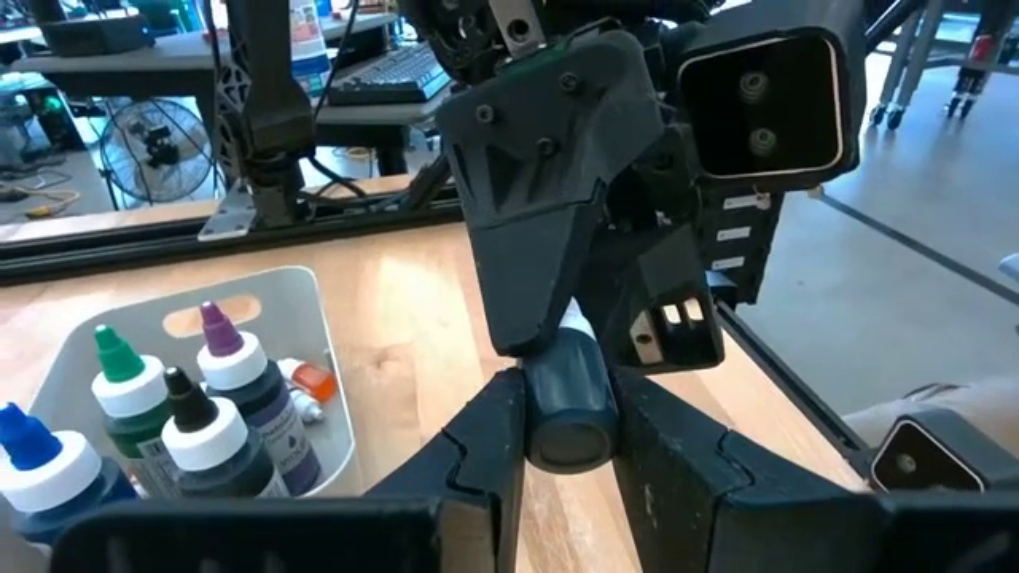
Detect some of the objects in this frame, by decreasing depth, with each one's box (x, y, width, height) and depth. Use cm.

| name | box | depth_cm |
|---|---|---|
| white plastic bin | [0, 267, 363, 306] | 35.2 |
| orange glue tube | [277, 358, 61, 46] | 33.8 |
| paint bottle | [197, 302, 125, 195] | 23.8 |
| paint bottle | [91, 325, 89, 173] | 22.6 |
| paint bottle | [162, 366, 126, 132] | 20.1 |
| paint bottle | [0, 403, 137, 151] | 18.6 |
| paint bottle | [519, 299, 100, 175] | 9.1 |

